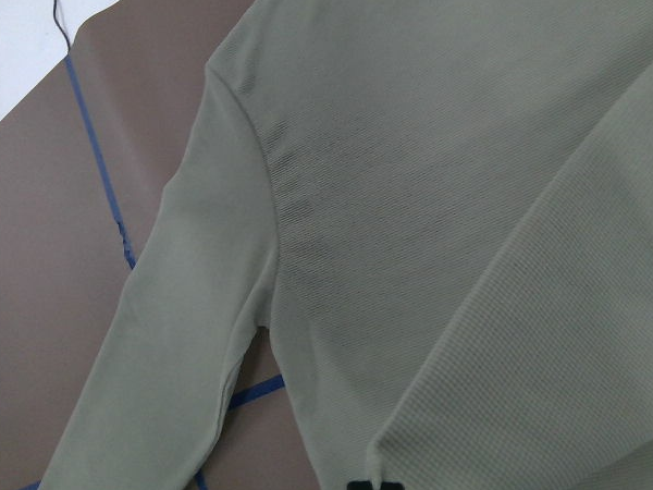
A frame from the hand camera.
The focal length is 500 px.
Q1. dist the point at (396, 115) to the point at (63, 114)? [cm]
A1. Roughly 37.8 cm.

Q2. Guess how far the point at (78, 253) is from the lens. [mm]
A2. Roughly 515 mm.

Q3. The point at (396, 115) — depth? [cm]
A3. Roughly 35.6 cm.

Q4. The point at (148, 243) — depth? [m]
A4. Roughly 0.467 m.

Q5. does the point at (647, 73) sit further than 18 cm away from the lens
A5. Yes.

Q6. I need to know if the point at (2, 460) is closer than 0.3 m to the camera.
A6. No.

